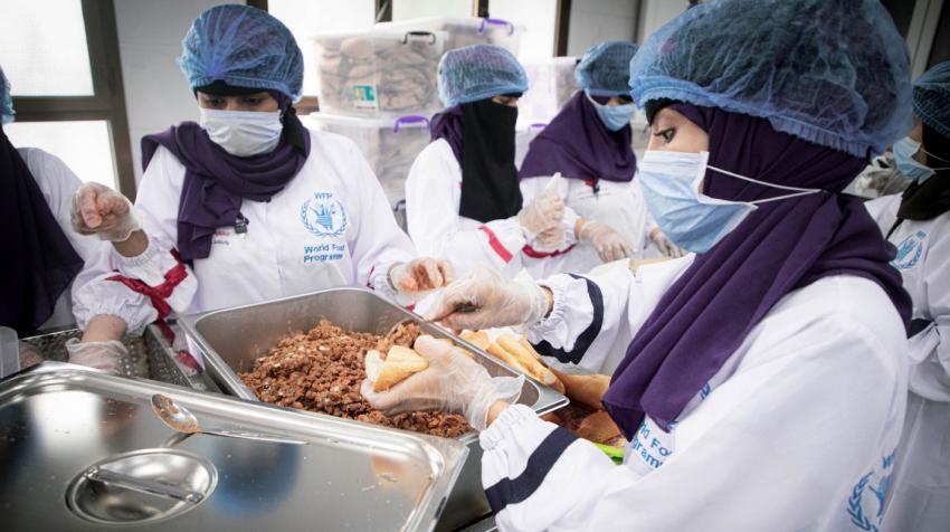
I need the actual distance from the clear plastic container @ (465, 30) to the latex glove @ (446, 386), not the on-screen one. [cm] About 121.7 centimetres apart.
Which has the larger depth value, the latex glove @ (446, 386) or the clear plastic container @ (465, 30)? It's the clear plastic container.
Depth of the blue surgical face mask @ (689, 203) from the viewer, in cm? The camera is 59.3 centimetres from the blue surgical face mask @ (689, 203).
